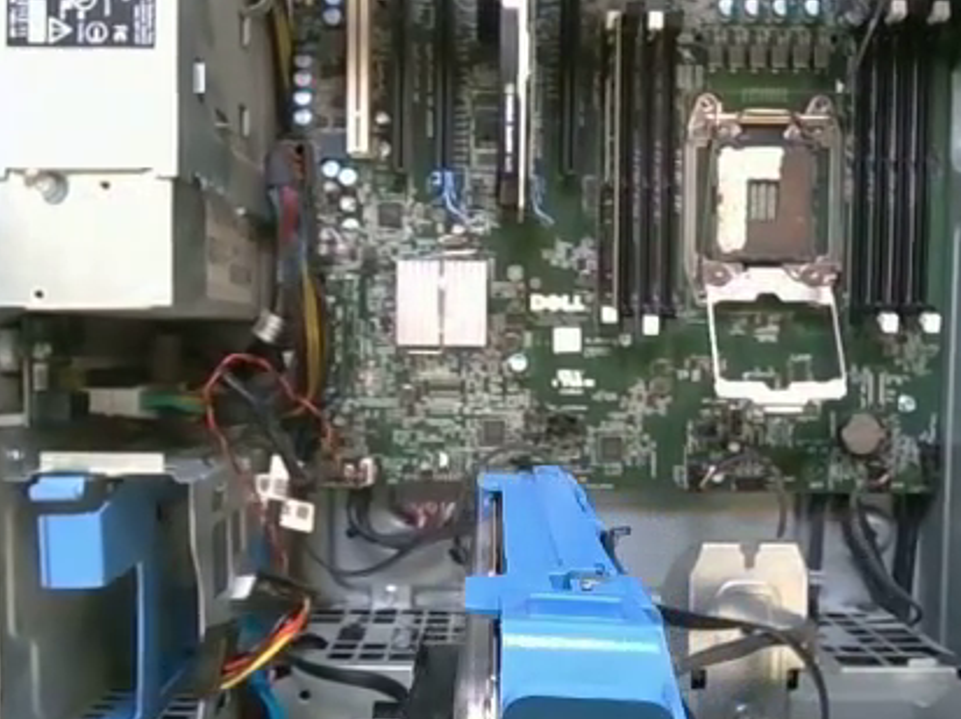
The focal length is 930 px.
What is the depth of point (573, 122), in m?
0.446
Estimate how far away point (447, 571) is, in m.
0.475
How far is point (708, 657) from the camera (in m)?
0.371
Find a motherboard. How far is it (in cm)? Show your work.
Pixel: (634, 182)
Endpoints: (319, 179), (943, 179)
Span in pixels = 943 − 319 = 624 px
Real span ≈ 30.9 cm
Depth = focal length × real span ÷ span in pixels = 930 × 30.9 ÷ 624 = 46.1 cm
